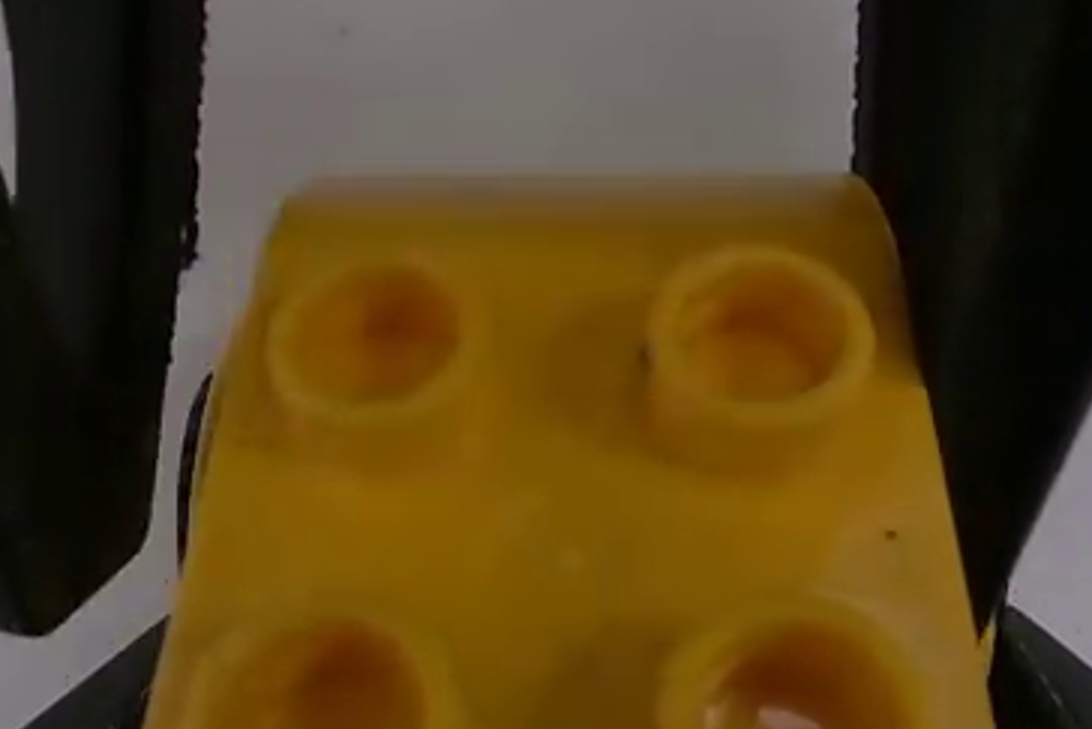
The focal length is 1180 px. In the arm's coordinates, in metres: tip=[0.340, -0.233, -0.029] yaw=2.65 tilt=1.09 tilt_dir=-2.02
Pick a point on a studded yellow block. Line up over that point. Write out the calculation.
Studded yellow block: pixel (556, 517)
Spot straight below the gripper: (580, 679)
Gap right in the picture: about 0.002 m
Gap up in the picture: about -0.004 m
Picture right, in the arm's axes = (cos(yaw), sin(yaw)) = (cos(2.65), sin(2.65)) = (-0.882, 0.472)
Picture up, in the arm's axes = (-sin(yaw), cos(yaw)) = (-0.472, -0.882)
Move = gap right * picture right + gap up * picture up = 0.002 * (-0.882, 0.472) + (-0.004) * (-0.472, -0.882) = (0.000, 0.004) m
New position = tip + move = (0.340, -0.233) + (0.000, 0.004) = (0.340, -0.229) m
Length of the move = sqrt(0.000^2 + 0.004^2) = 0.004 m
Lined up before moving (within 0.02 m)? 0.004 < 0.02, so yes
